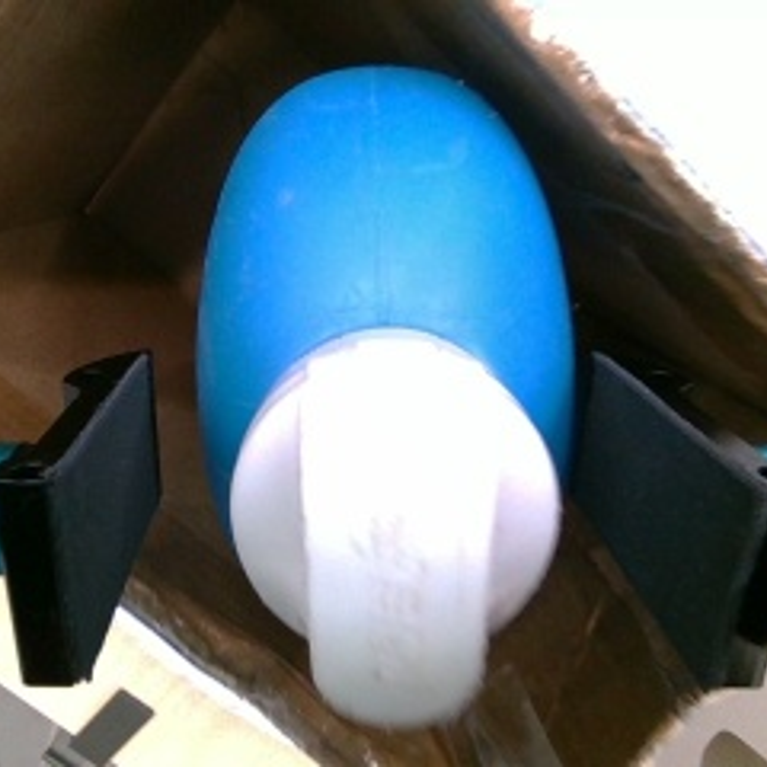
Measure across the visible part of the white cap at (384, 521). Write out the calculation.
Physical size ≈ 2.8 cm
Endpoints: (246, 441), (525, 602)
Size in pixels = √((525 - 246)² + (602 - 441)²) = 322 px
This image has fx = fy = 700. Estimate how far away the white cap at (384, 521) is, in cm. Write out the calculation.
Distance = focal length · physical size / size in pixels = 700 · 2.8 / 322 = 6.1 cm
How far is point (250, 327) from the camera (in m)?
0.07
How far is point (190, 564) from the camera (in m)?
0.12
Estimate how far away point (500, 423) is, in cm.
5.7
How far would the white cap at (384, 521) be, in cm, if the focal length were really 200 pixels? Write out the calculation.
Distance = focal length · physical size / size in pixels = 200 · 2.8 / 322 = 1.7 cm
